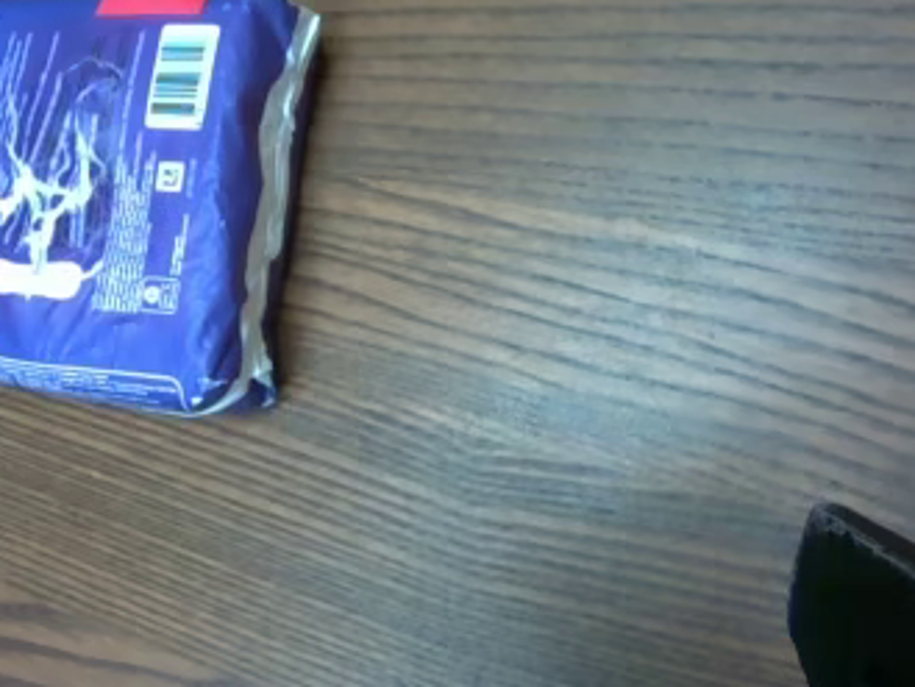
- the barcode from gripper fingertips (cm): 19.9
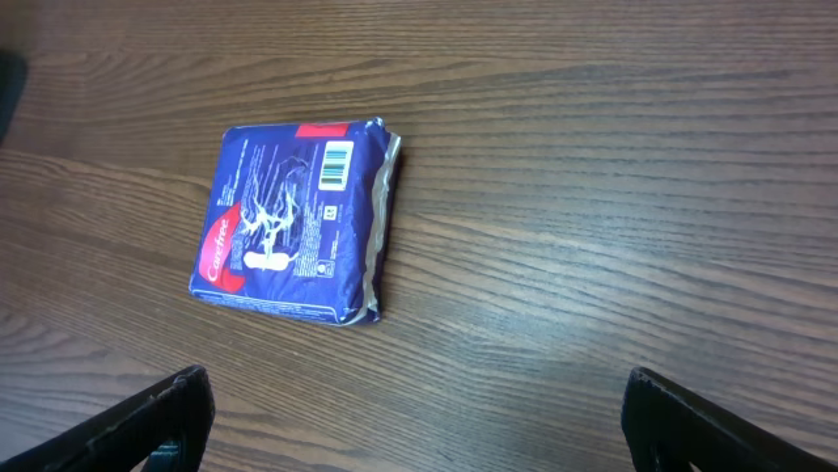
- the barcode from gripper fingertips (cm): 19.9
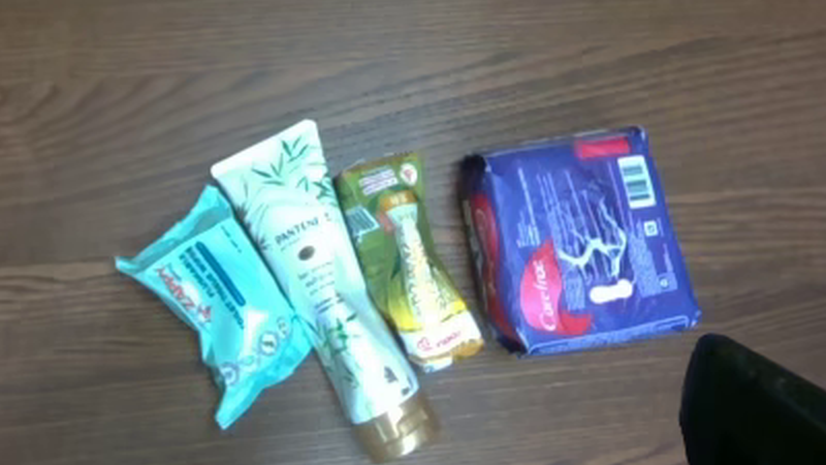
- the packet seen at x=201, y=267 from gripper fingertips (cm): 33.4
